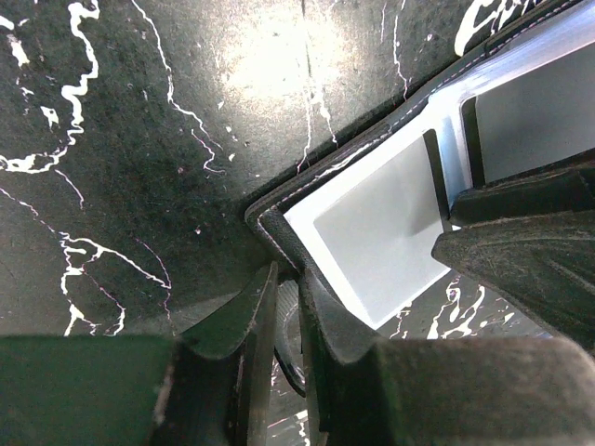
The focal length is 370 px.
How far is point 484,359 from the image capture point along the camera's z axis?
33 mm

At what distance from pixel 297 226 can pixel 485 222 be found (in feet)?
0.265

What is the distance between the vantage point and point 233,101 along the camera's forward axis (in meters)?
0.105

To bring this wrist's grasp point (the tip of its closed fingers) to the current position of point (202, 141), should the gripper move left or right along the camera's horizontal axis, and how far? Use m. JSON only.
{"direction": "left", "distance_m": 0.024}

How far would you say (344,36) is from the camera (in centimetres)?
10.5

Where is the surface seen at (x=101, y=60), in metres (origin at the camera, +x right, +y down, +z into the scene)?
(-0.046, -0.040, 0.087)

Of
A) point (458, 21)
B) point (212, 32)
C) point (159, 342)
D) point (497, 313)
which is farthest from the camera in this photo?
point (497, 313)

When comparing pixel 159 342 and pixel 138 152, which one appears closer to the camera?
pixel 159 342

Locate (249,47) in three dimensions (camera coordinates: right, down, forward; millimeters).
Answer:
(-11, -48, 98)

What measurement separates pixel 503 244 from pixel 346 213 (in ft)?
0.173

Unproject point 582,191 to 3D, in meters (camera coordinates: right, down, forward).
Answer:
(0.101, -0.012, 0.124)

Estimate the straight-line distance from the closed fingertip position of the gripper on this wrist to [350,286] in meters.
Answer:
0.029

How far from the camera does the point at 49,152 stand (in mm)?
95

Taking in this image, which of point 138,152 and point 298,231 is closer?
point 138,152

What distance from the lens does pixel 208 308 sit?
0.488 ft

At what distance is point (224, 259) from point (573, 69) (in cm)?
15.1

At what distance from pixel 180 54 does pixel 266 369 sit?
3.60 inches

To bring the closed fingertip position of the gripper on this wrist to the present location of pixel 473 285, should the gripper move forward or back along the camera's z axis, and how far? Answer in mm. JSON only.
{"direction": "forward", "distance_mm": 69}

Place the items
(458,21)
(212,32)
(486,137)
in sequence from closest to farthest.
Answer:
(212,32) → (458,21) → (486,137)

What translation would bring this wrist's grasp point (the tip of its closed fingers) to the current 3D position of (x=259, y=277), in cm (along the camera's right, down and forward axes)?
(-0.9, -0.1, -2.2)

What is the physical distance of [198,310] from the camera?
0.483ft

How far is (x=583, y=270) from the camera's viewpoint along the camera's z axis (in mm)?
107

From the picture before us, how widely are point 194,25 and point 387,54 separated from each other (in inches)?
2.32

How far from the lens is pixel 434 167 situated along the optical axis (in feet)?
0.460

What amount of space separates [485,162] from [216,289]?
12.1cm

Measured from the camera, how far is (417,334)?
0.749 feet

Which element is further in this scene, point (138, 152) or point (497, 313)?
point (497, 313)
